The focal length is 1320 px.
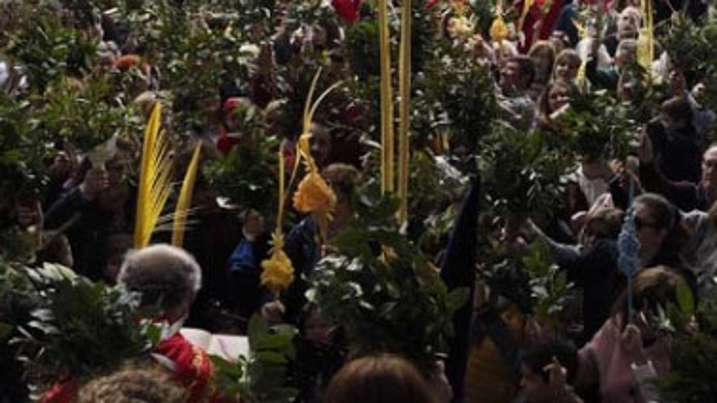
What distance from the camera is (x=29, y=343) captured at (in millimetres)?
3835

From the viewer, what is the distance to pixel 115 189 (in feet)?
19.0

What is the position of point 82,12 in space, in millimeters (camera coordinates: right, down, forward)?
(-2056, -1430, 10214)

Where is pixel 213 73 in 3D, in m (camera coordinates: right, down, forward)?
(-0.76, -0.69, 7.17)

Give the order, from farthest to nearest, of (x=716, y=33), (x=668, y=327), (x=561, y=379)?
(x=716, y=33) → (x=561, y=379) → (x=668, y=327)

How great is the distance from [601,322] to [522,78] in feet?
10.1

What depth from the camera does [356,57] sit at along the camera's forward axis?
284 inches

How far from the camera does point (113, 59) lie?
27.7 feet

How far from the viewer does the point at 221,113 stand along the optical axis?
7.18 meters

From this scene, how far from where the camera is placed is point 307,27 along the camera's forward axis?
914 cm

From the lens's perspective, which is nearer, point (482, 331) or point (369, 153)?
point (482, 331)

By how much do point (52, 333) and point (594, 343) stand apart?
1.97 meters

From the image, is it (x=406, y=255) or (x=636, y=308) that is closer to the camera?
(x=406, y=255)

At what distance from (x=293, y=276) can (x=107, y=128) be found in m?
1.44

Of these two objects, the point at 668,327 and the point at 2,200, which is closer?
the point at 668,327

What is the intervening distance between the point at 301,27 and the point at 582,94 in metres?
3.37

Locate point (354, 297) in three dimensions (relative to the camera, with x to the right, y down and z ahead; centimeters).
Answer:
(-1, 25, 351)

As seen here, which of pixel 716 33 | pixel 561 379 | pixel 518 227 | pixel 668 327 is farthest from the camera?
pixel 716 33

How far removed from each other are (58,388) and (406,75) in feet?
4.55

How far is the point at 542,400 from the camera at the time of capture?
4.13 metres

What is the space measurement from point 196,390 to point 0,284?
22.9 inches

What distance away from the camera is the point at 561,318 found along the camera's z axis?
4419 mm

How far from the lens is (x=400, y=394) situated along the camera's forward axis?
2.88m
